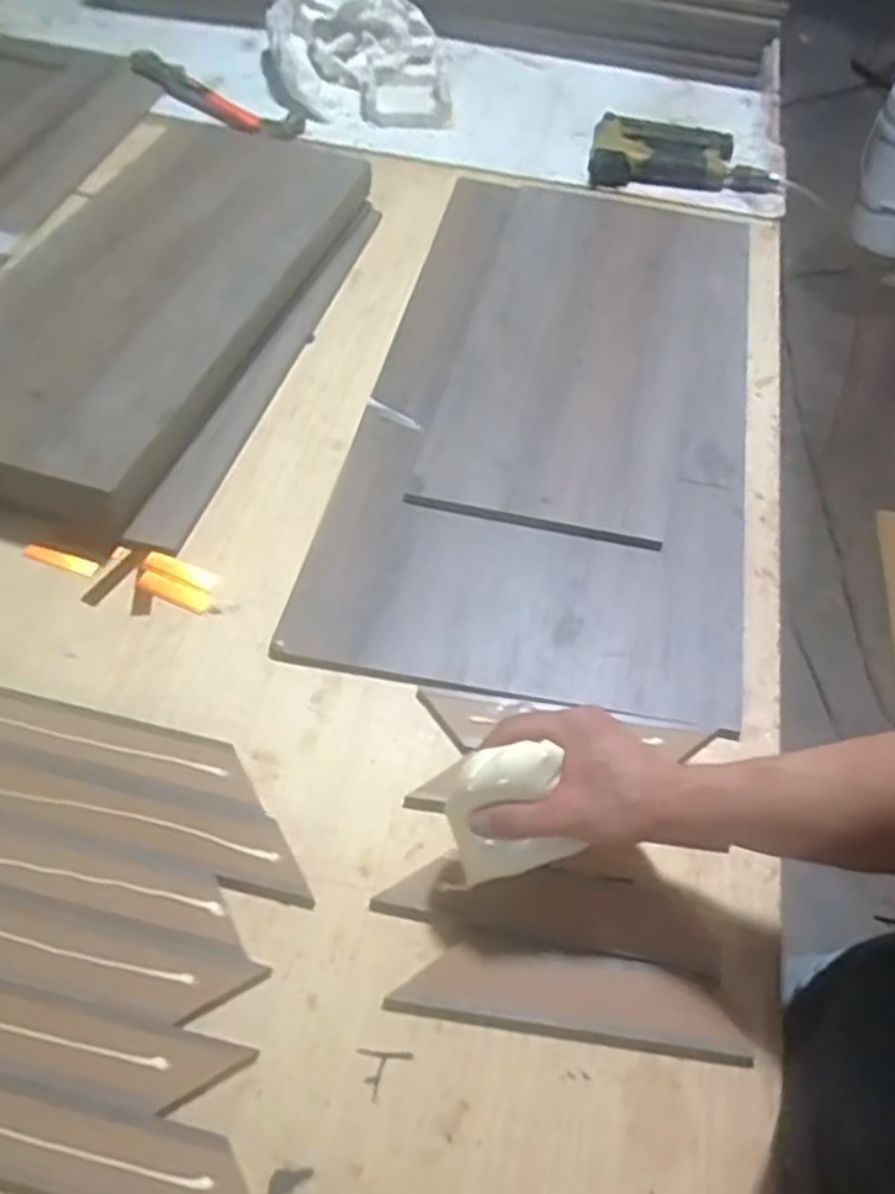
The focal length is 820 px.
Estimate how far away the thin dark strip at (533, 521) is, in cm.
72.7
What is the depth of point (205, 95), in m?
1.069
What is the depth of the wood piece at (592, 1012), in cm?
51.8
